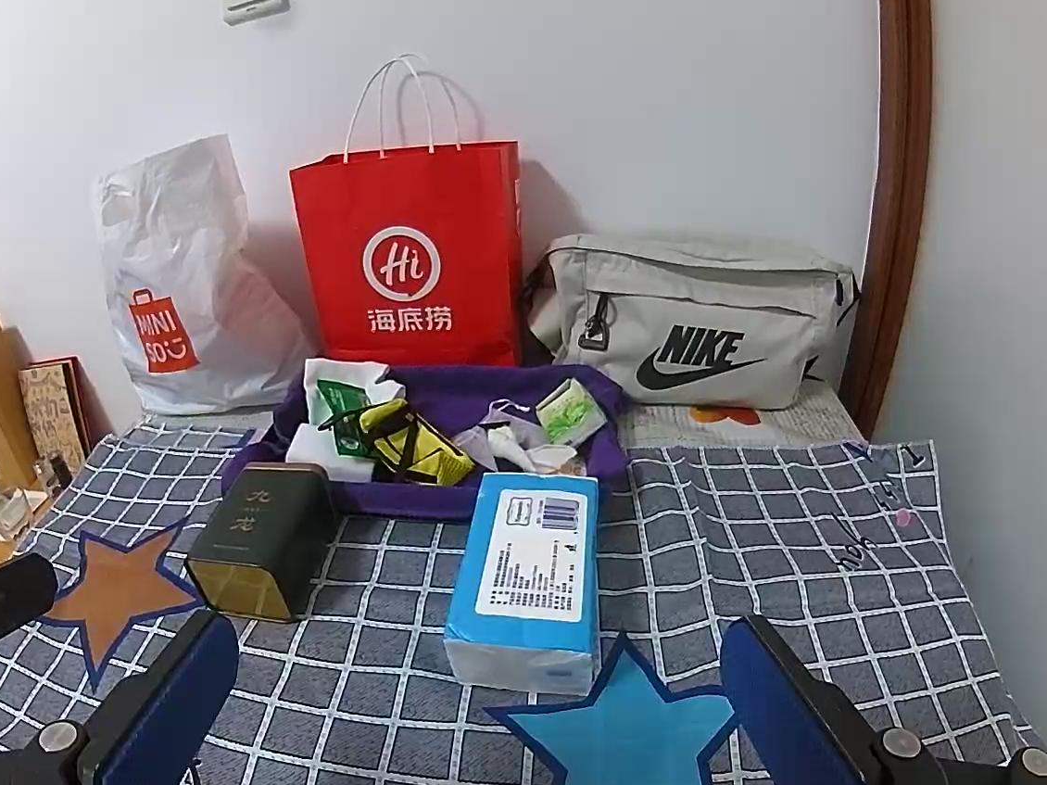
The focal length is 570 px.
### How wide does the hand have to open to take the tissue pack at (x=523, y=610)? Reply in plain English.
8.8 cm, roughly.

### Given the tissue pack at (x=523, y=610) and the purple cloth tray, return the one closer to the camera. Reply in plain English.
The tissue pack, by the look of it.

